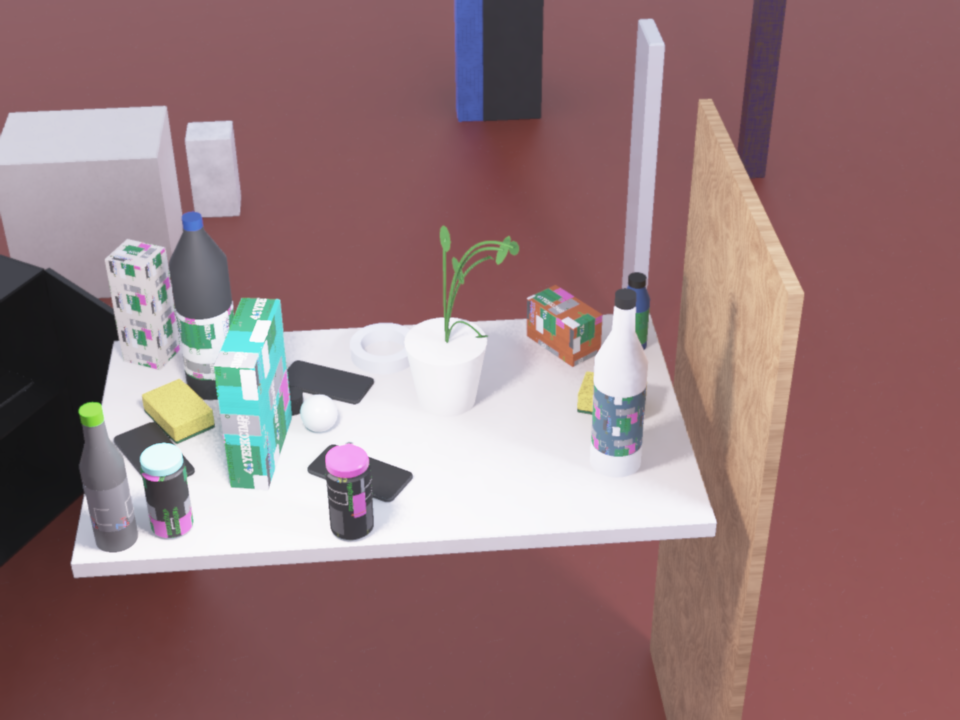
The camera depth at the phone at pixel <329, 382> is 2.38 m.
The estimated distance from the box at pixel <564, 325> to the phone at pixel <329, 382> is 0.39 m.
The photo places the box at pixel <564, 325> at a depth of 2.39 m.
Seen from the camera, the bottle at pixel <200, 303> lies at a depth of 2.25 m.
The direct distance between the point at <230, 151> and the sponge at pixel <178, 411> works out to 2.21 m.
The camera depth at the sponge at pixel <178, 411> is 2.27 m.
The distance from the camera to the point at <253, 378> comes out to 2.06 m.
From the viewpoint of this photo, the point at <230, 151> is 4.35 m away.
